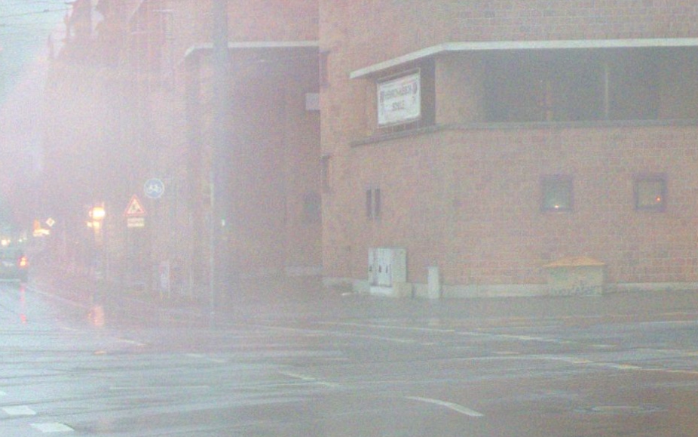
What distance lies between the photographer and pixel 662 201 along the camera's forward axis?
66.3 metres

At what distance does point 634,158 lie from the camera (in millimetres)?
66282

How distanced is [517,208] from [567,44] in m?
4.38

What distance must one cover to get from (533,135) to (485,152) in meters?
1.29

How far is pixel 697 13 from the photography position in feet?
217

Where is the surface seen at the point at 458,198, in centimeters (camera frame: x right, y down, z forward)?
(286, -54, 6763)

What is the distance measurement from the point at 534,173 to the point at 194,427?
17537mm

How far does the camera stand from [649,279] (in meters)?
66.3

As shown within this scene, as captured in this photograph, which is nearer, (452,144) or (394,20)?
(452,144)

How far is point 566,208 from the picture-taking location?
218 ft

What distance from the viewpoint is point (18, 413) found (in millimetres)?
23907

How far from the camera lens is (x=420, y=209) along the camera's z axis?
72403mm

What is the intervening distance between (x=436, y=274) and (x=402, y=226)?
473 cm

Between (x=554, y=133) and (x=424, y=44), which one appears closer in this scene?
(x=554, y=133)

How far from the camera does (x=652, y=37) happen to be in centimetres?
6626

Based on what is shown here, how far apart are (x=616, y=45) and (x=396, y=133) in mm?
11999

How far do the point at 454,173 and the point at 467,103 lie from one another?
189 cm

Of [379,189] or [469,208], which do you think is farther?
[379,189]

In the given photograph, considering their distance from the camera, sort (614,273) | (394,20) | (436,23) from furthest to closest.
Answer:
1. (394,20)
2. (436,23)
3. (614,273)

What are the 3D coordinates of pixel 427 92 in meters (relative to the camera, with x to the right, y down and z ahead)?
(2.18, -3.48, 71.99)

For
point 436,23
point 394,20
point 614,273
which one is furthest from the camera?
point 394,20

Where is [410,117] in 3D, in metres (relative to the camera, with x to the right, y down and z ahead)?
(1.75, -2.87, 73.91)

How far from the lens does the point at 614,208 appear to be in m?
66.3
